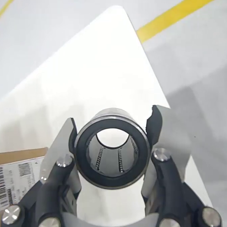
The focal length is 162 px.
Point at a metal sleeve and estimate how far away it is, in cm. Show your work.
Position in the image: (112, 181)
Edge pixels: (86, 124), (138, 180)
Size in the image = √((138 − 86)² + (180 − 124)²) = 76 px
Physical size ≈ 4.9 cm
Depth = focal length × physical size ÷ size in the image = 162 × 4.9 ÷ 76 = 10.4 cm
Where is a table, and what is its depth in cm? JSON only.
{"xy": [95, 60], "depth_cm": 32.3}
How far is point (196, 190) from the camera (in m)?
0.227
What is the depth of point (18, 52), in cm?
164.8
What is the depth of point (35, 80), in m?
0.419
